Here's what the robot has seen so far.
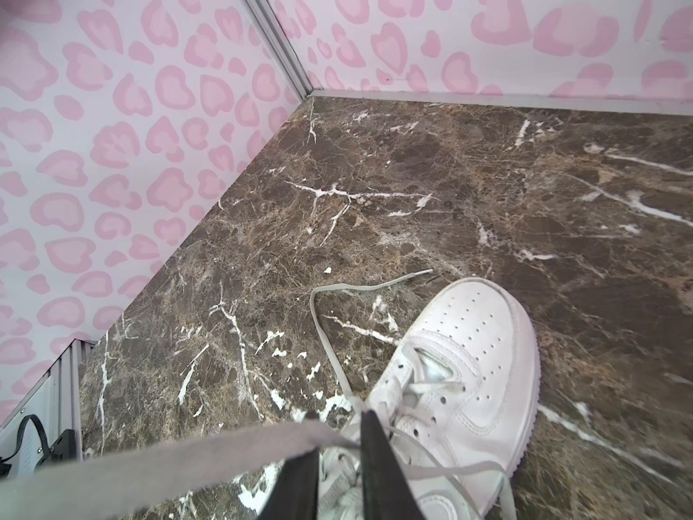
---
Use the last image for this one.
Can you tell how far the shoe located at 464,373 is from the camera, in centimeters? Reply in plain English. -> 18.6cm, roughly.
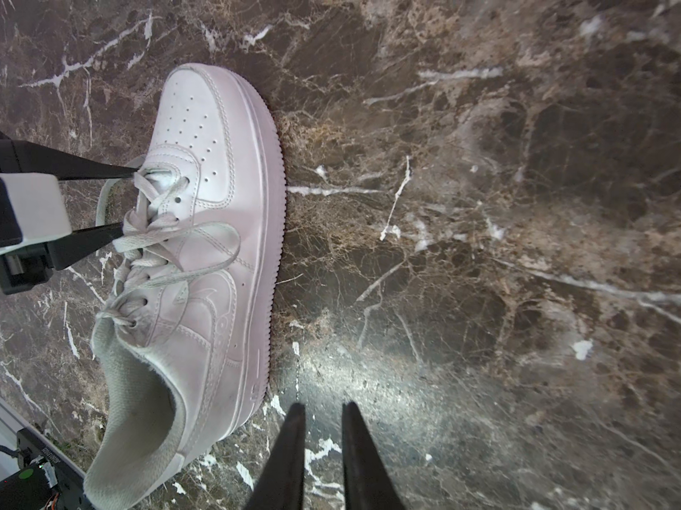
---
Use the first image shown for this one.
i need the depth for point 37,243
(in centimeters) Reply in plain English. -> Its depth is about 51.3cm.
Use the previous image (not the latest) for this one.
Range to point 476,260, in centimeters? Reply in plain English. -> It's 29.0cm away.
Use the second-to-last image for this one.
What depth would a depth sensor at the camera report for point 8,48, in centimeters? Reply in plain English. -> 41.8cm, roughly.
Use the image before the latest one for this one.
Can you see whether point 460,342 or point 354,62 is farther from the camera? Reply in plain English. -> Looks like point 354,62.
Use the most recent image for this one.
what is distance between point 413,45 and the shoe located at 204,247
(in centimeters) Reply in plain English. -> Approximately 18.4cm.
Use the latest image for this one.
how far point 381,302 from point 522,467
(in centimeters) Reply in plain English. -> ~12.9cm
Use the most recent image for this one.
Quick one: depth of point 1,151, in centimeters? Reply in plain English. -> Depth: 16.7cm.
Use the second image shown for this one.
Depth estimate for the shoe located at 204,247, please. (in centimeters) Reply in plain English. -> The depth is 18.5cm.
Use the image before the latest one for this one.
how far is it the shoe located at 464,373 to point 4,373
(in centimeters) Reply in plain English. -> Somewhere around 83.4cm.
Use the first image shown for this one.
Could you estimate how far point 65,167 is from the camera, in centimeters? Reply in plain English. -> I'd estimate 50.1cm.
